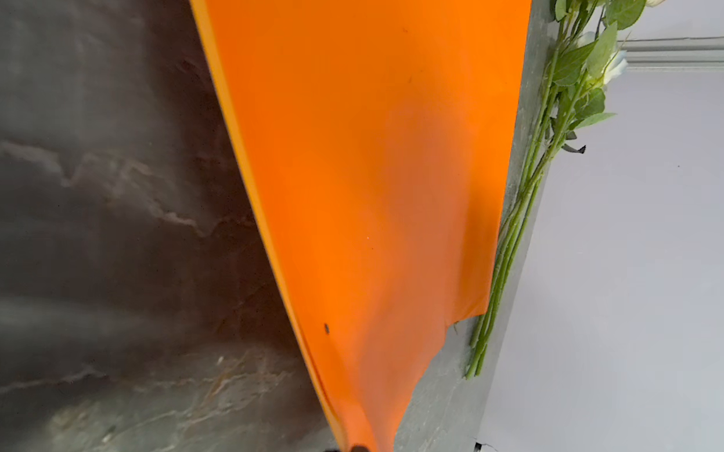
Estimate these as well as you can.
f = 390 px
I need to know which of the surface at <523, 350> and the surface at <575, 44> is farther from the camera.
The surface at <523, 350>.

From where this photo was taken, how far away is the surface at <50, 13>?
About 6.6 cm.

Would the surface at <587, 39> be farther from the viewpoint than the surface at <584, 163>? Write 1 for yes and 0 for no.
0

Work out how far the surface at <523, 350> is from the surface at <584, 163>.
About 33.7 cm.

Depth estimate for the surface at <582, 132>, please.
About 76.3 cm.

